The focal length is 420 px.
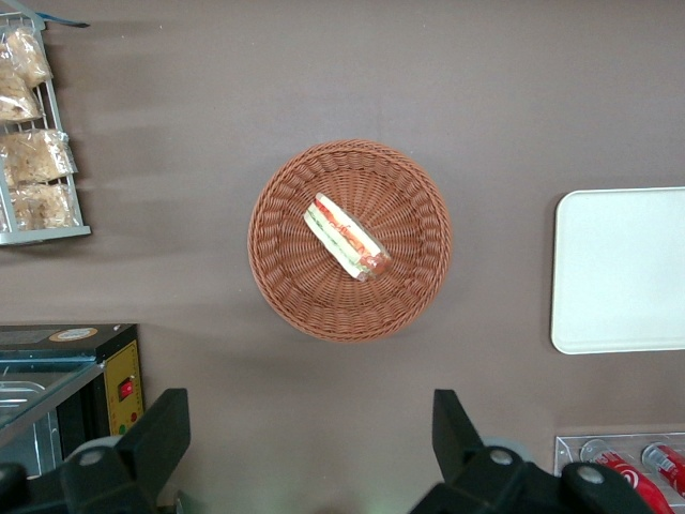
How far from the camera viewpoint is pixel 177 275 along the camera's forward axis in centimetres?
62.6

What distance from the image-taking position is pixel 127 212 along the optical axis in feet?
1.998

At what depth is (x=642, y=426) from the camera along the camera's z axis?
67.9 cm

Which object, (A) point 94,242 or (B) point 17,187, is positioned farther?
(A) point 94,242

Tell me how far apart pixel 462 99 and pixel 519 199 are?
170 mm

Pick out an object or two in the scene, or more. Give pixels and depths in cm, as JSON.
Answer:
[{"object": "cream tray", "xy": [621, 268], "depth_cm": 63.3}]

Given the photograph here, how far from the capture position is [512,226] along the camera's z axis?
0.623m

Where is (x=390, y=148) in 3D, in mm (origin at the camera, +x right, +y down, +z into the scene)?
(61, -157, 569)

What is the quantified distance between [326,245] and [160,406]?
0.445 m

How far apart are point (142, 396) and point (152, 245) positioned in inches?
10.01

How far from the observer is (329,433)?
0.667 metres

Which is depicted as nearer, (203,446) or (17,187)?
(17,187)

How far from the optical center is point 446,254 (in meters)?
0.570

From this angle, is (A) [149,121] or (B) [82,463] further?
(A) [149,121]

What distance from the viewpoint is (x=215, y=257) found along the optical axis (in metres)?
0.623

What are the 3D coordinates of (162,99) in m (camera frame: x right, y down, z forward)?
(-0.259, -0.231, 0.584)

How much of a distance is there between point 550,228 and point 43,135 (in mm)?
723

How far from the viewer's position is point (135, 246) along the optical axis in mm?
618
